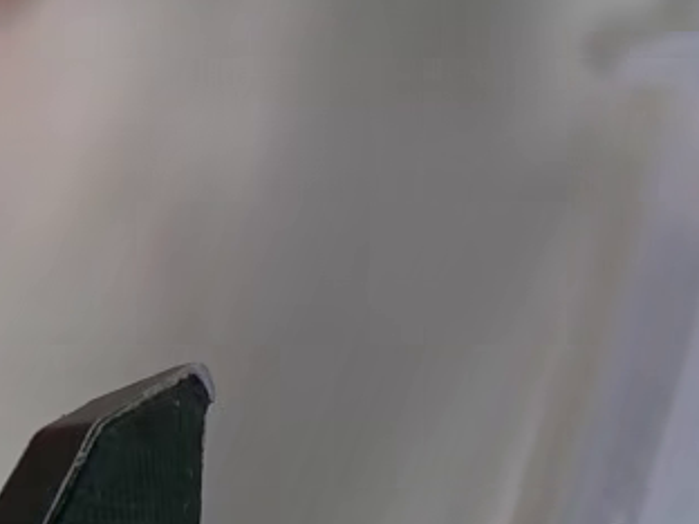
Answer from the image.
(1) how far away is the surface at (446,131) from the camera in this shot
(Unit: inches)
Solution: 6.5 inches
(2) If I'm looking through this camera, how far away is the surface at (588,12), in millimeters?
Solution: 162 millimeters
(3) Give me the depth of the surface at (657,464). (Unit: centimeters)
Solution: 14.9 centimeters
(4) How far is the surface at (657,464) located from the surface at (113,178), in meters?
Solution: 0.115 meters
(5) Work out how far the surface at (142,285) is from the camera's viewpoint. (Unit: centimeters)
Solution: 17.0 centimeters
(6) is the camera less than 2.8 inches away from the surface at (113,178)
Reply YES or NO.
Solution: NO
